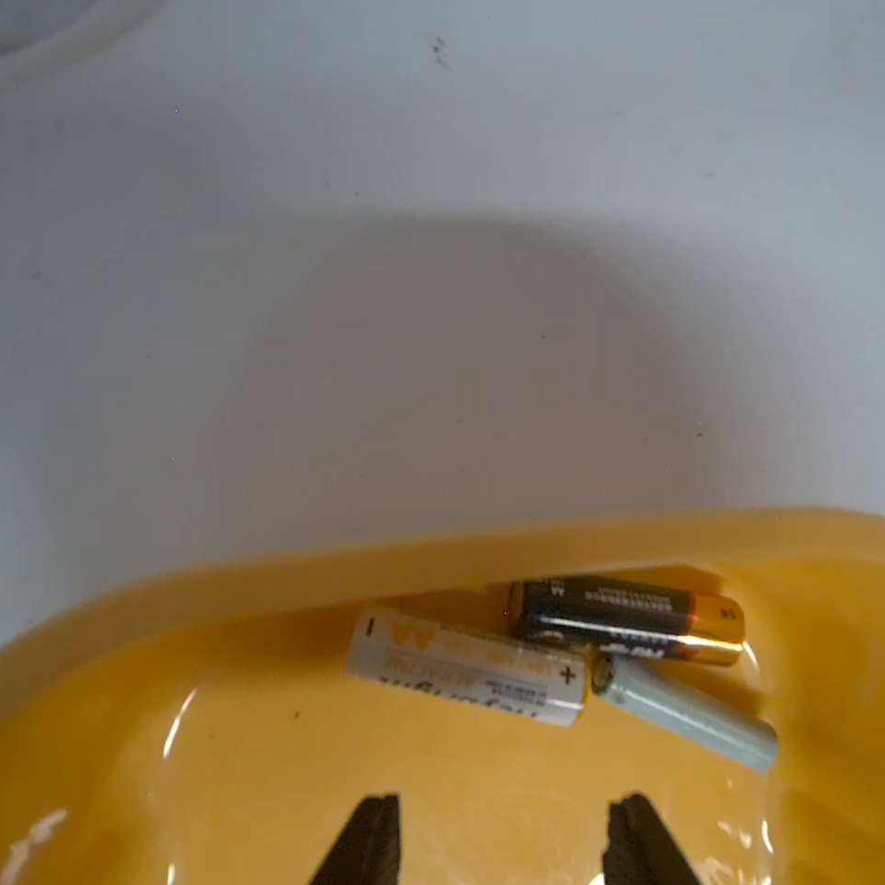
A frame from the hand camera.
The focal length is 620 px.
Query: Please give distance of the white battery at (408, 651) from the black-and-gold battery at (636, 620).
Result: 47 millimeters.
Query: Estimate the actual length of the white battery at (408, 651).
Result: 48 millimeters.
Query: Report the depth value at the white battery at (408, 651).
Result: 122 millimeters.
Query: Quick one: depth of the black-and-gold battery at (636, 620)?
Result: 130 millimeters.
